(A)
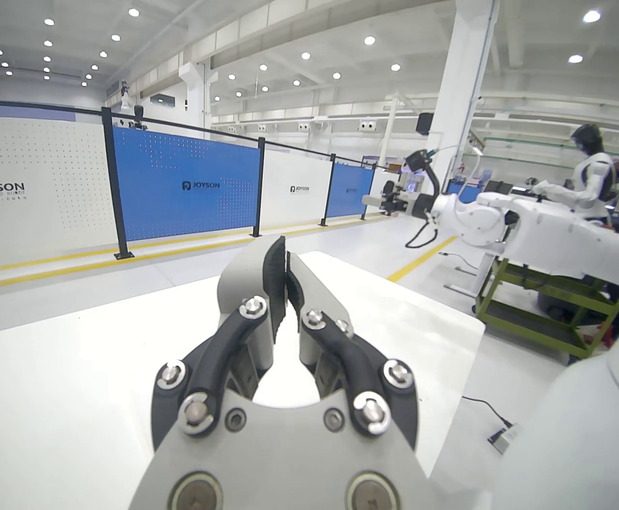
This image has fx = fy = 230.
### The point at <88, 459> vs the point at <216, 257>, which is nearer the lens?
The point at <88, 459>.

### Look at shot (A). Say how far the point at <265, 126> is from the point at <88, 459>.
752cm.

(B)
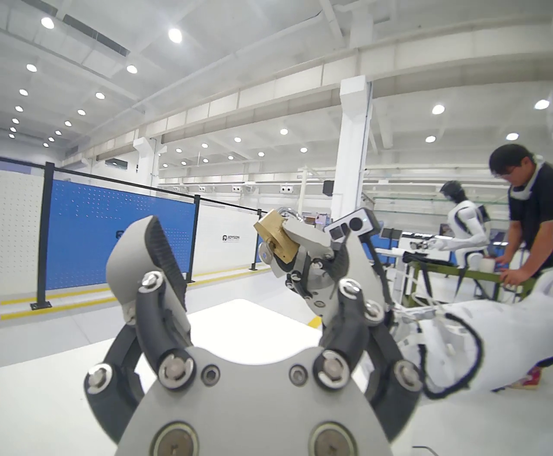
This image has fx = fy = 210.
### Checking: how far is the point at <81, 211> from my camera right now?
169cm.

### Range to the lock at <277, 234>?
18cm.

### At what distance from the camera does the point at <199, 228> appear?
273cm.

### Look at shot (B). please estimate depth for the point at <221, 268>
315cm.

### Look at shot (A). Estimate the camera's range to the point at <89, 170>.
160cm.

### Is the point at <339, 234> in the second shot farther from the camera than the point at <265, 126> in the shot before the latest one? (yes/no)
No.

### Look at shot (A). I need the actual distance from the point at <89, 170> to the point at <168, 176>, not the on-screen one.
57cm.

